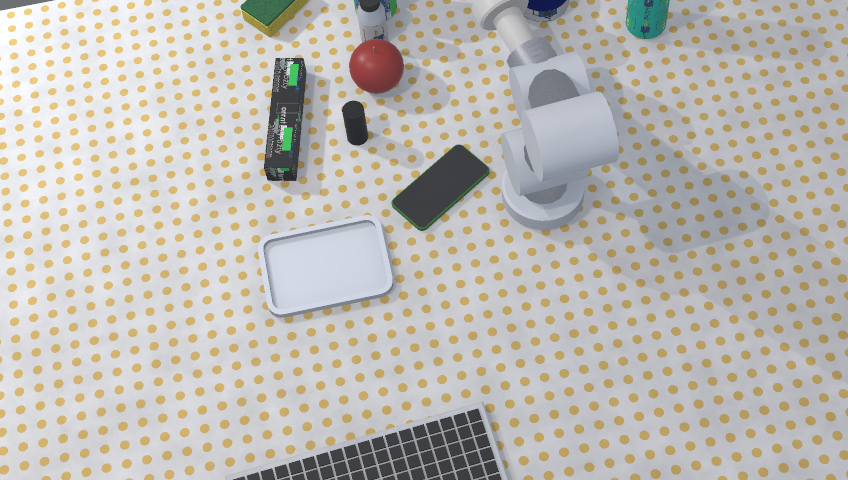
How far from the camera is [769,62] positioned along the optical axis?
7.169ft

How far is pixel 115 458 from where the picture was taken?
76.42 inches

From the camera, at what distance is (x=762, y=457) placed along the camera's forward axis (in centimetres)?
189.2

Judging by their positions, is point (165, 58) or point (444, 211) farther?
point (165, 58)

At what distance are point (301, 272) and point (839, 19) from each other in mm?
915

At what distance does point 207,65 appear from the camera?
2.240 meters

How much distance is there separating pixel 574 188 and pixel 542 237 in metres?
0.084

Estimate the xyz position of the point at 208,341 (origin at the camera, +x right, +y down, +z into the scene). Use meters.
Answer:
(-0.302, 0.142, 2.016)

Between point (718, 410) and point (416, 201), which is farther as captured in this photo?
point (416, 201)

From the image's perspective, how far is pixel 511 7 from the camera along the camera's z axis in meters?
2.143

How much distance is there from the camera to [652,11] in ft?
7.054

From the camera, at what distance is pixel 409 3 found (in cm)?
227.5

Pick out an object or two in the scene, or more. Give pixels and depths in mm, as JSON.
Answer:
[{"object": "phone", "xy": [440, 187], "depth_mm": 2104}, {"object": "cylinder", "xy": [355, 123], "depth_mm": 2102}]

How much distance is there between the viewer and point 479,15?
2.149 metres

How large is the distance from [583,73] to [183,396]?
28.69 inches

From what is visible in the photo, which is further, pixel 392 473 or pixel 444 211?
pixel 444 211

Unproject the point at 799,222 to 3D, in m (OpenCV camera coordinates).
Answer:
(0.536, -0.025, 2.053)

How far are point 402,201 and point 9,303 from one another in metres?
0.582
